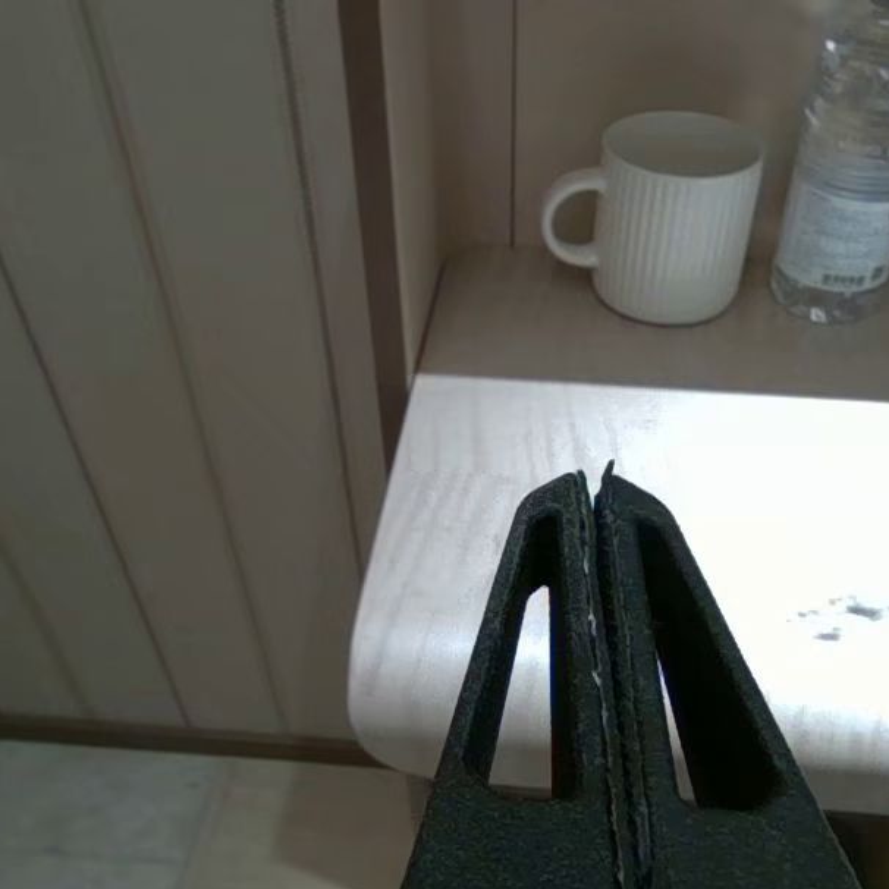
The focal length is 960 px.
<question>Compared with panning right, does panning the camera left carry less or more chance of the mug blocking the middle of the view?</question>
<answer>less</answer>
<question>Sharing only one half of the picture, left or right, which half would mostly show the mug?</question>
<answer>right</answer>
